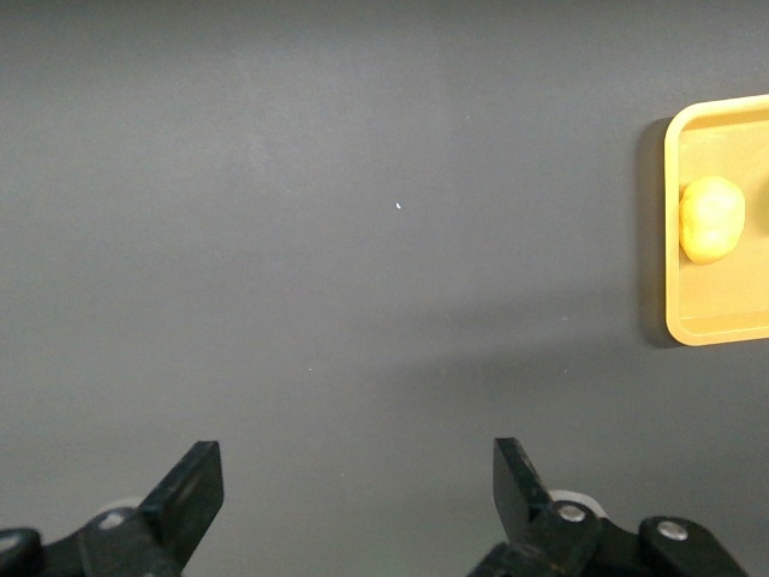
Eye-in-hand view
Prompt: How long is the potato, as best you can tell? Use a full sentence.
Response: The length of the potato is about 0.089 m.

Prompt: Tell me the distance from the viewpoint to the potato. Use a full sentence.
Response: Looking through the camera, the potato is about 0.484 m away.

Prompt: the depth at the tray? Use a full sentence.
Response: In camera coordinates, the tray has a depth of 0.535 m.

